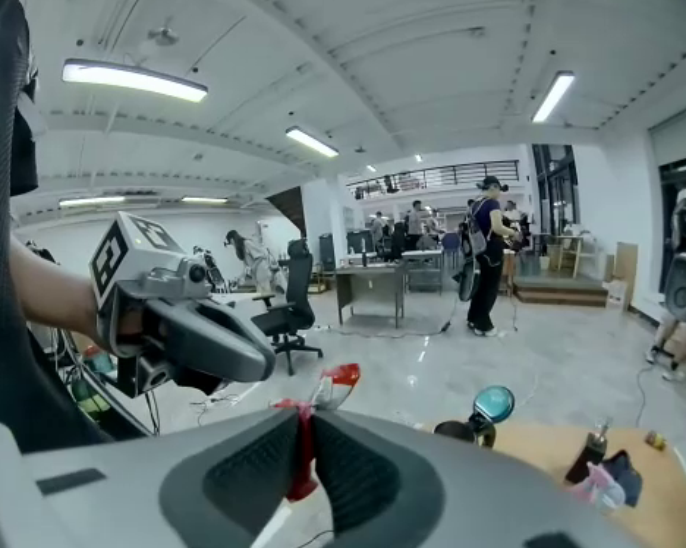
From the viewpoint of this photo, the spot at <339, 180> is 191.1 inches away.
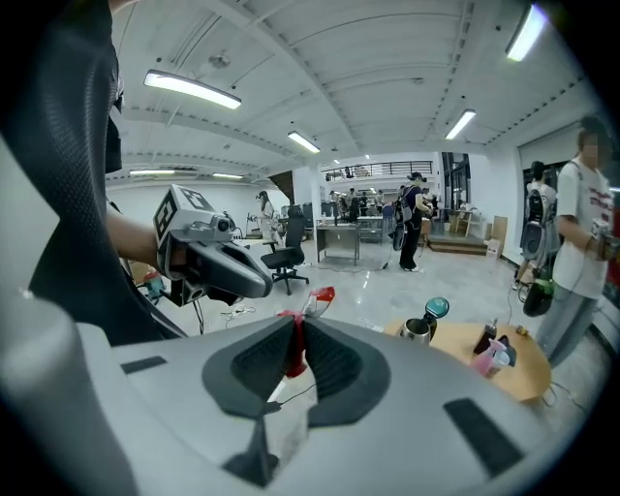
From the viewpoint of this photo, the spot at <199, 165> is 125.6 inches away.
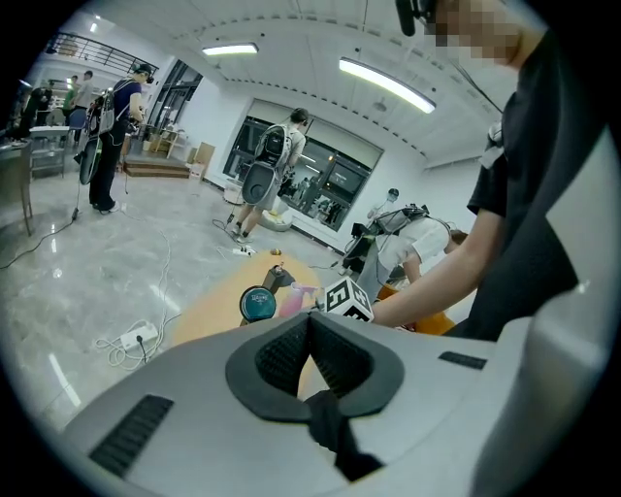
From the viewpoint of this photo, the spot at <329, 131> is 110.3 inches away.
